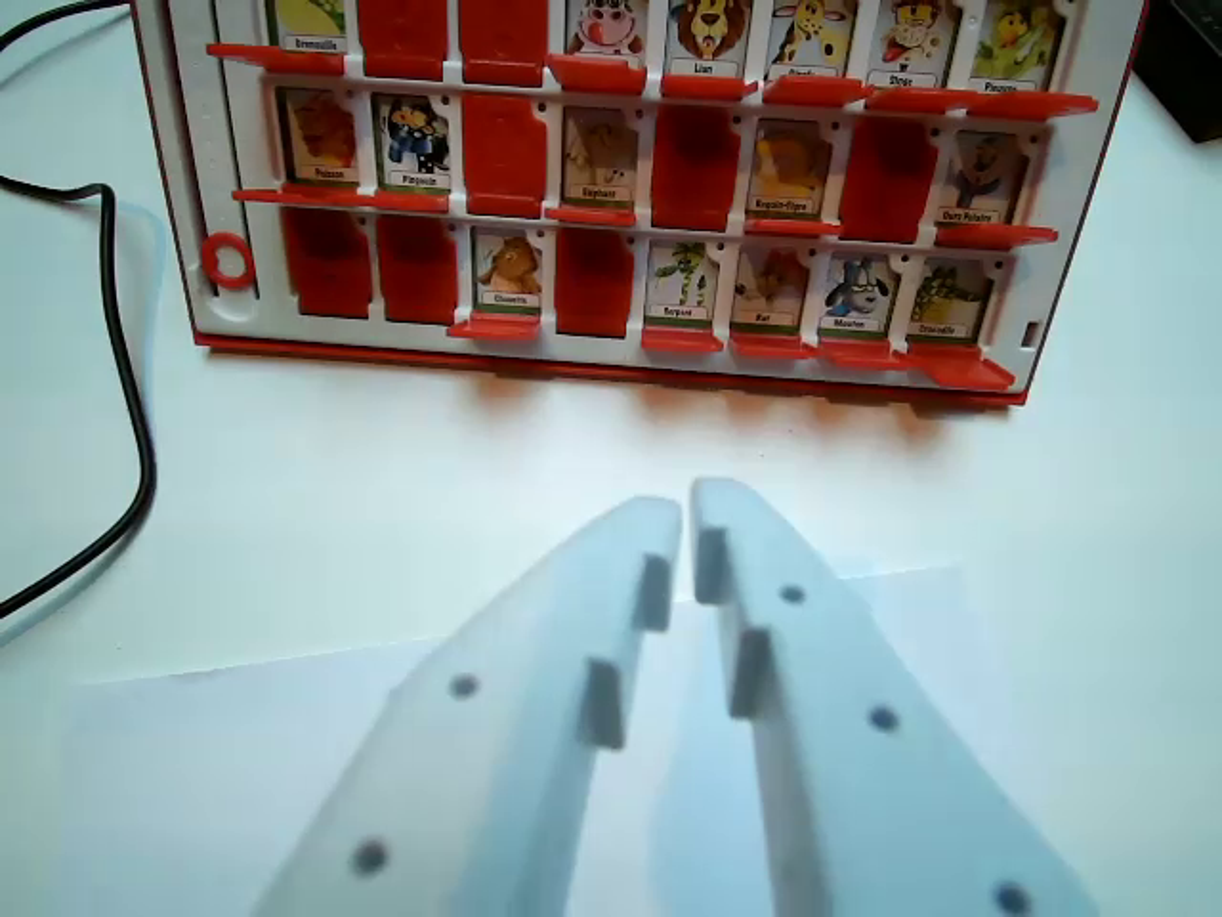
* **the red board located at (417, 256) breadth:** 1.1 in
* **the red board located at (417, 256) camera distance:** 9.2 in
